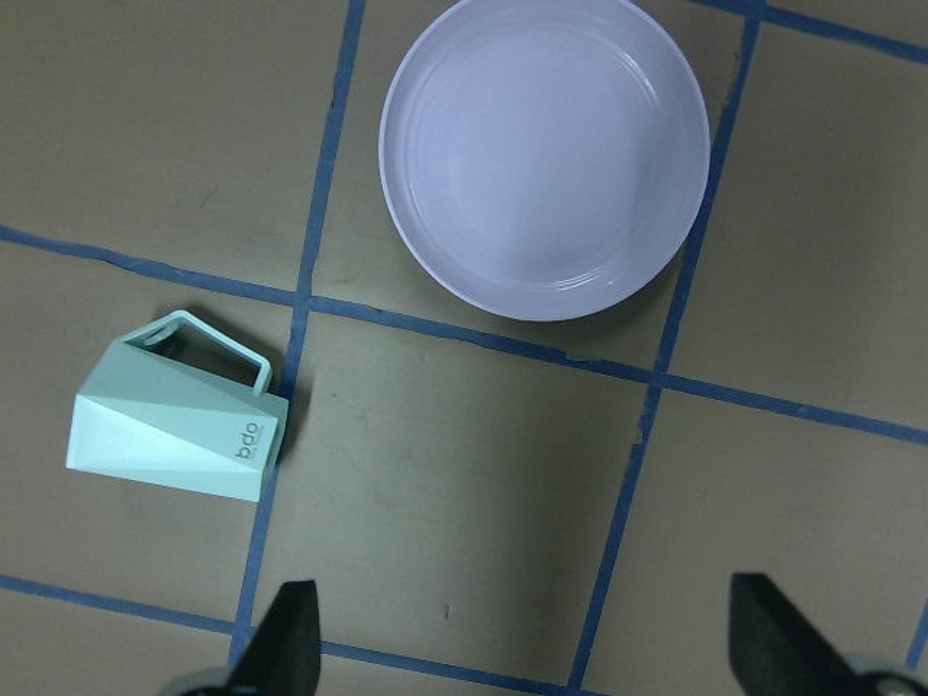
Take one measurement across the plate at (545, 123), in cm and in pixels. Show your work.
Physical span ≈ 19.9 cm
Edges: (379, 160), (708, 160)
Apparent span = 708 − 379 = 329 px
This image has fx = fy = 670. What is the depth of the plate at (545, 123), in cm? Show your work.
Distance = focal length × physical span ÷ apparent span = 670 × 19.9 ÷ 329 = 40.5 cm
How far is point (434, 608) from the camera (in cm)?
47.7
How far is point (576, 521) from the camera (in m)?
0.47
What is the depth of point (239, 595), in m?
0.47
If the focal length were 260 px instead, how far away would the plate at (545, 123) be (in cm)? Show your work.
Distance = focal length × physical span ÷ apparent span = 260 × 19.9 ÷ 329 = 15.7 cm
